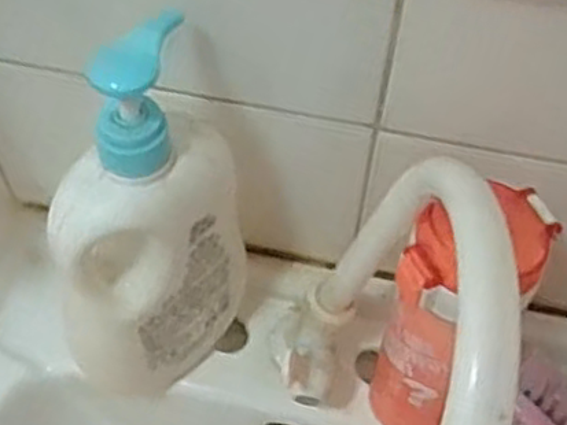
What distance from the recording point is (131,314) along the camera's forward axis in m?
0.47

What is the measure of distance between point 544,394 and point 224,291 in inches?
7.97

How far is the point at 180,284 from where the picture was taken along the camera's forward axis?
47.9 centimetres

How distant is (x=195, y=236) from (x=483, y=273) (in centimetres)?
19.8

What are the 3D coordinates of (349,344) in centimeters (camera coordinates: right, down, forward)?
(4.5, 9.0, 58.8)

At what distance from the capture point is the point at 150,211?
0.43m

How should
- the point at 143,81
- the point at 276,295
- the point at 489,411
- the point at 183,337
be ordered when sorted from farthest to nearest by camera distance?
the point at 276,295, the point at 183,337, the point at 143,81, the point at 489,411

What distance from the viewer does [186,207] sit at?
438 millimetres

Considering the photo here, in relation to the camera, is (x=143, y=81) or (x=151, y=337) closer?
(x=143, y=81)

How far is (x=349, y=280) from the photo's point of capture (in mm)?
474

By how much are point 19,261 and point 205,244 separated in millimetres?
195

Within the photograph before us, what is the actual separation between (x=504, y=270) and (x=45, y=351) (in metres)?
0.40

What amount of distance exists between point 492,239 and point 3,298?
40.2 centimetres

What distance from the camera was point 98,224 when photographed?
42.1 cm

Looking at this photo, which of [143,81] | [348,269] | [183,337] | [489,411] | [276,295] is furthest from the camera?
[276,295]

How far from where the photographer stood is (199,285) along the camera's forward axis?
500mm

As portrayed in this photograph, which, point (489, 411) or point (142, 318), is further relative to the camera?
point (142, 318)

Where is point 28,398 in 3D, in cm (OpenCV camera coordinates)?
(-17.0, 12.4, 57.8)

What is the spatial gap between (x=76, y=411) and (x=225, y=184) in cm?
23.0

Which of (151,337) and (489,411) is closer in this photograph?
(489,411)

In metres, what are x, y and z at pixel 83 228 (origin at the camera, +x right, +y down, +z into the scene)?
(-0.098, 0.008, 0.419)

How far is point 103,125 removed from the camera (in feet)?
1.31

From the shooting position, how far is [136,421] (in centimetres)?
60.5
